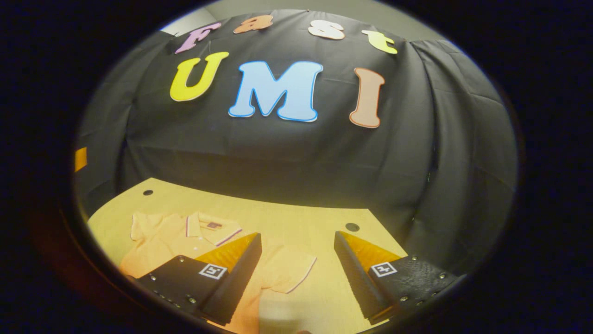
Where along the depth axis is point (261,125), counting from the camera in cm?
About 50.7 centimeters.
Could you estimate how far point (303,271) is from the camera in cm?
Around 26.1 centimeters.
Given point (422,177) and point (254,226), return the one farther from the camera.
I'd go with point (422,177).
